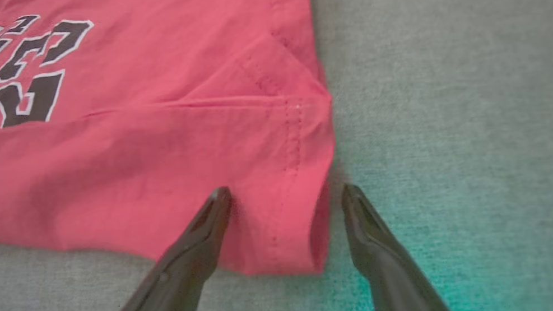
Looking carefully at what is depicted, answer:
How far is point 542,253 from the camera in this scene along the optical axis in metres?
0.08

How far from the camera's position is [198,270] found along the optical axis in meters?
0.08

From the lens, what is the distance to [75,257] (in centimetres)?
11.6

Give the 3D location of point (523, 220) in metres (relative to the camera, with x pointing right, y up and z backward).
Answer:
(0.081, -0.021, -0.085)

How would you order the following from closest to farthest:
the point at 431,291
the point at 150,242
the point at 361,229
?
the point at 431,291
the point at 361,229
the point at 150,242

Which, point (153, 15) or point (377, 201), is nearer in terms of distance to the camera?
point (377, 201)

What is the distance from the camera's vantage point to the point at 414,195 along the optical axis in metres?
0.10

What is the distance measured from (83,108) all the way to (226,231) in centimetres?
10.4

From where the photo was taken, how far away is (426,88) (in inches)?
4.41

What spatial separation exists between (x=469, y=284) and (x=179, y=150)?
0.372 feet

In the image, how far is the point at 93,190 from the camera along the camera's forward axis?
119mm

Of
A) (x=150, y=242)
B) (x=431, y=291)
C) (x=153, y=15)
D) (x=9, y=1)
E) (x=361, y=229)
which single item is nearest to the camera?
(x=431, y=291)

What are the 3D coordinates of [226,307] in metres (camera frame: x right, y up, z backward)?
(-0.018, -0.054, -0.095)

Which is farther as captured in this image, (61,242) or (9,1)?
(9,1)

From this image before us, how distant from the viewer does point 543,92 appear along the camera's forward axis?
0.330ft

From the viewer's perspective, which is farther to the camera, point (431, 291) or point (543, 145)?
point (543, 145)

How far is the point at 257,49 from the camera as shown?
11.9 cm

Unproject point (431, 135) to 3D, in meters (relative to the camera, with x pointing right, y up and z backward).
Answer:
(0.059, 0.008, -0.103)

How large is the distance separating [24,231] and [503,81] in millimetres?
214

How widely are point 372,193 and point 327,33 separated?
82 mm

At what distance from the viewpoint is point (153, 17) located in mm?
166

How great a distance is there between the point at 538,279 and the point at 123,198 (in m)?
0.15

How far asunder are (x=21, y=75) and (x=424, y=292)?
0.791 ft
